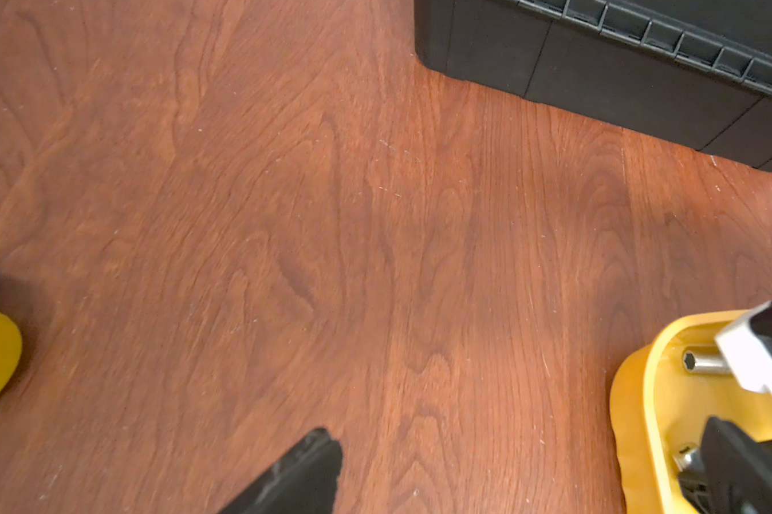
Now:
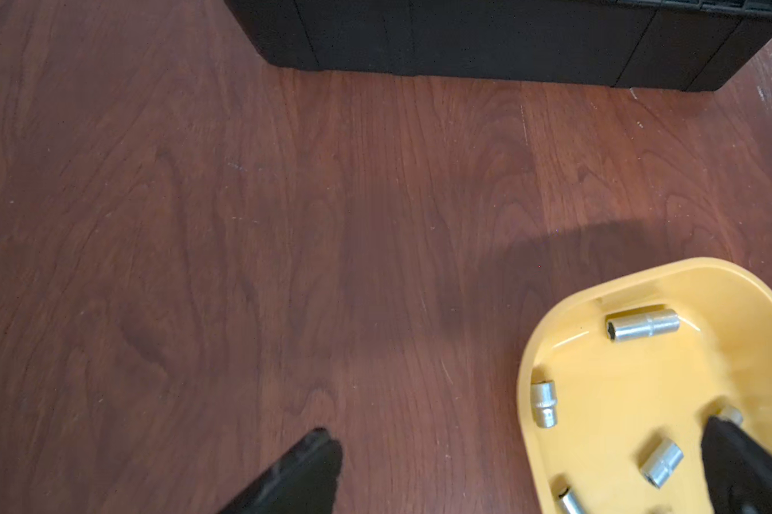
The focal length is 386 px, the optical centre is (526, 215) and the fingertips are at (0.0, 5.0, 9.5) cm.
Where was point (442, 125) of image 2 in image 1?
[556, 150]
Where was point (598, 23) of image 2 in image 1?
[712, 96]
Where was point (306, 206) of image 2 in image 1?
[440, 192]
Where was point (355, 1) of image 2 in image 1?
[526, 33]
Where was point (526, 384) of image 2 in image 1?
[650, 383]
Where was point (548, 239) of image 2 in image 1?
[637, 269]
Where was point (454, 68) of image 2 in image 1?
[574, 104]
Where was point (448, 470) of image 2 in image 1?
[541, 455]
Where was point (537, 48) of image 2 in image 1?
[652, 105]
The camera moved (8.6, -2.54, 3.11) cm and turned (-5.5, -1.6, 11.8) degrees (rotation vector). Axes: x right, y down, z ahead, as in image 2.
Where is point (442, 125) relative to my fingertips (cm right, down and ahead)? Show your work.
Same point in image 1: (556, 150)
Lens distortion: small
Without the rotation = (556, 150) rotated by (5.5, 1.6, -11.8) degrees = (549, 105)
Shift in x = 549 - 442 = 107 px
Pixels from centre = 549 - 526 = 23 px
Depth = (focal length × move right - pixels from centre × move ahead) / shift = (386 × 8.6 - 23 × 3.11) / 107 = (3319.6 - 71.53) / 107 = 3248.07 / 107 = 30.4 cm
Right of the camera ≈ -6.6 cm
Down from the camera ≈ -6.7 cm
From the fingertips = (right, down, depth) - fingertips = (-6.6, -6.7, 30.4) - (0.0, 5.0, 9.5) = (-6.6, -11.7, 20.9) cm
If I closed now, would that point be between the fingertips? no
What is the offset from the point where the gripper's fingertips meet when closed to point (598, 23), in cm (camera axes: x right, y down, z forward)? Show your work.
Same point in image 1: (712, 96)
Lens distortion: small
Without the rotation = (712, 96) rotated by (5.5, 1.6, -11.8) degrees = (699, 13)
Shift in x = 699 - 598 = 101 px
Pixels from centre = 699 - 526 = 173 px
Depth = (focal length × move right - pixels from centre × move ahead) / shift = (386 × 8.6 - 173 × 3.11) / 101 = (3319.6 - 538.03) / 101 = 2781.57 / 101 = 27.5 cm
Right of the camera ≈ 5.1 cm
Down from the camera ≈ -12.9 cm
From the fingertips = (right, down, depth) - fingertips = (5.1, -12.9, 27.5) - (0.0, 5.0, 9.5) = (5.1, -17.9, 18.0) cm
If I closed now, would that point be between the fingertips? no
